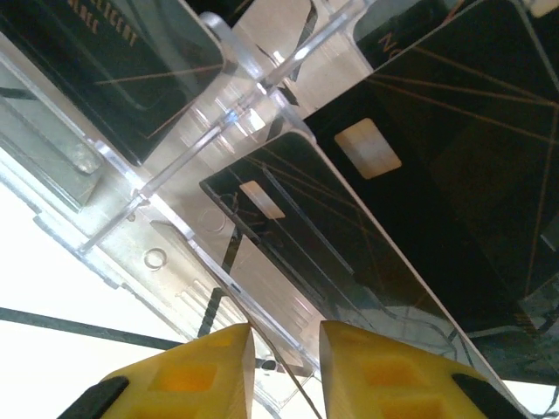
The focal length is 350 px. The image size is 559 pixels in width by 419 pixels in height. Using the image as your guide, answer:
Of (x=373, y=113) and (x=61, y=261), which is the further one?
(x=61, y=261)

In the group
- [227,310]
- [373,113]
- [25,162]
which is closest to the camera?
[373,113]

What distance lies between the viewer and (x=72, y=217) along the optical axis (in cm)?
11.0

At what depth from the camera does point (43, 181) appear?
107 mm

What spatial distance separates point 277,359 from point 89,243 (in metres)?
0.08

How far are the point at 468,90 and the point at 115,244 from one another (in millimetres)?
109

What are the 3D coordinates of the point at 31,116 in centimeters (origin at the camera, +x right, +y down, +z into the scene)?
(-7.5, -2.9, 10.4)

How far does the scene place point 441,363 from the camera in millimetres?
66

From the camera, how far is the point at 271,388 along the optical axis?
0.457 feet

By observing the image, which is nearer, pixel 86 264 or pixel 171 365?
pixel 171 365

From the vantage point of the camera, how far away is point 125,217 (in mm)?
115

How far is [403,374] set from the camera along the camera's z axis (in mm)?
70

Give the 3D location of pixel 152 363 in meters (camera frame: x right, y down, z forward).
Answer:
(-0.025, 0.030, 0.069)

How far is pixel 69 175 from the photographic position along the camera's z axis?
10.9 centimetres

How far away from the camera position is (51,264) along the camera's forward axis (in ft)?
0.36

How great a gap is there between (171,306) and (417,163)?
98 mm

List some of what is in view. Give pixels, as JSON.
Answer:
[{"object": "credit cards", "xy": [367, 227]}, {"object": "clear rack", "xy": [157, 253]}]

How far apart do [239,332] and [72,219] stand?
0.07m
